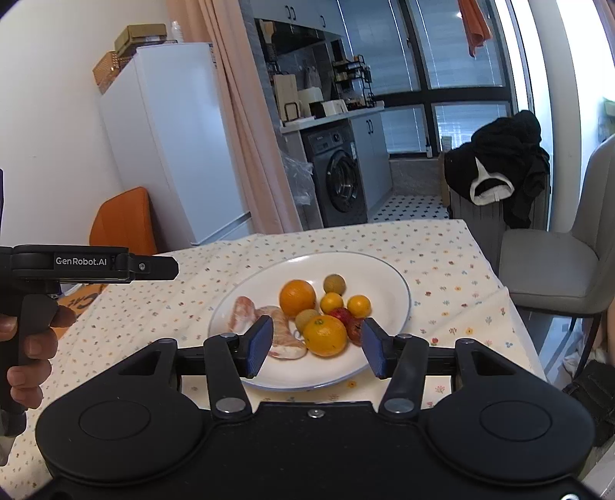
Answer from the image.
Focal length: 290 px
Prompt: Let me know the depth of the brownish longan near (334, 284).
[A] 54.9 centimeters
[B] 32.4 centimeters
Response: B

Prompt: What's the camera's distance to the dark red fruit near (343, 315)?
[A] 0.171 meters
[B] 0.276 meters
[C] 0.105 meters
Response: B

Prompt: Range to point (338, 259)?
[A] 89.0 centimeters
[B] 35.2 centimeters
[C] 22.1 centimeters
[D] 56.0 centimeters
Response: B

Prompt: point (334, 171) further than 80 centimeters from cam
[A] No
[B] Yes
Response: B

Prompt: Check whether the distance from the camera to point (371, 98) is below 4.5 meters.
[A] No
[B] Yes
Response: B

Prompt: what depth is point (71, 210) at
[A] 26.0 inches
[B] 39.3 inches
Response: B

